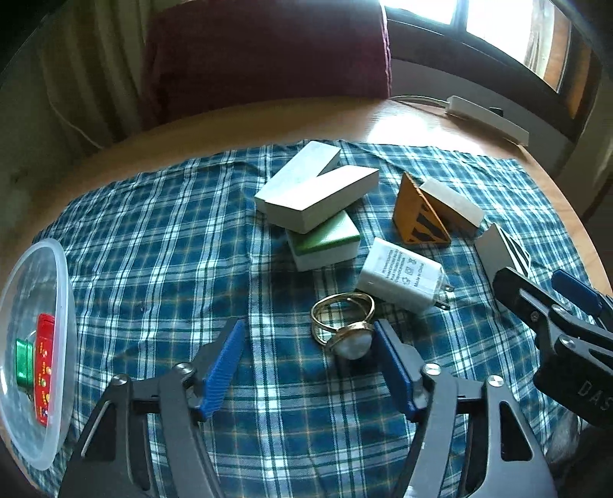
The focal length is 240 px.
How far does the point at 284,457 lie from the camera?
85 millimetres

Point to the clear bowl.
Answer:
[57, 306]

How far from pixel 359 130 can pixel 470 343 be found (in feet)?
0.814

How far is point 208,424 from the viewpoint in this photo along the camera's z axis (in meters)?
0.094

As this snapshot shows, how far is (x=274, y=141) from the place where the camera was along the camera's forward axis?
22.8cm

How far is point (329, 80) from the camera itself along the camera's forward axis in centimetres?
30.6

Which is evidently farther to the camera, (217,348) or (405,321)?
(405,321)

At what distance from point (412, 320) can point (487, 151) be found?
30.9 cm

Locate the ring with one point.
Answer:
[345, 325]

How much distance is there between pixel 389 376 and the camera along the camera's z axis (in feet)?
0.278

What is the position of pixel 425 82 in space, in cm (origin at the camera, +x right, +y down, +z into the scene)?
(31.5, -46.6, 43.4)

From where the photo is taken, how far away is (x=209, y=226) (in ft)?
0.536

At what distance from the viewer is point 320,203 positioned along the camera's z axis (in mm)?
126

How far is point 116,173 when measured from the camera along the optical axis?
0.220 metres

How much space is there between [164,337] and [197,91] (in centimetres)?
41.7

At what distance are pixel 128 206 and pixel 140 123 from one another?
1.310 ft

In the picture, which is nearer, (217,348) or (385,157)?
(217,348)

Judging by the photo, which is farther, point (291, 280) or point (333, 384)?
point (291, 280)

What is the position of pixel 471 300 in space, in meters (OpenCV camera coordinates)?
(0.111, 0.028, 0.127)
